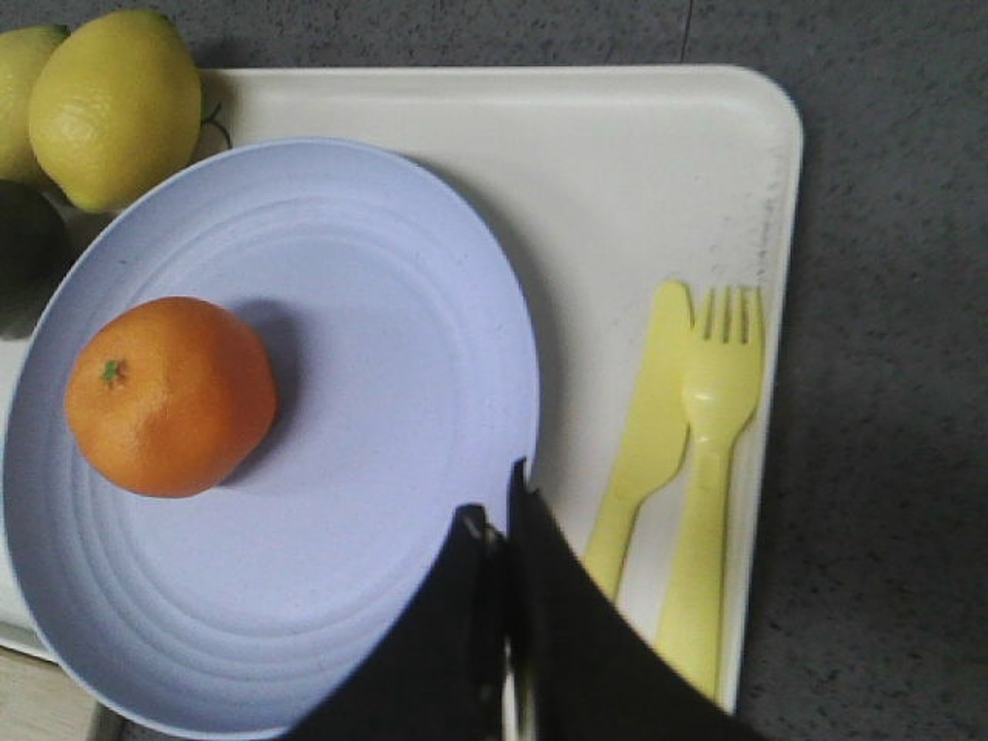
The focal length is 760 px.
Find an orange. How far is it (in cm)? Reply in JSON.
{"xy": [170, 392], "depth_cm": 25.0}
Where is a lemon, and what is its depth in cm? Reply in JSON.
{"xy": [115, 111], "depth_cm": 29.8}
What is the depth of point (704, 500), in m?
0.253
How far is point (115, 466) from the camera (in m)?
0.256
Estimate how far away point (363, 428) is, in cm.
29.6
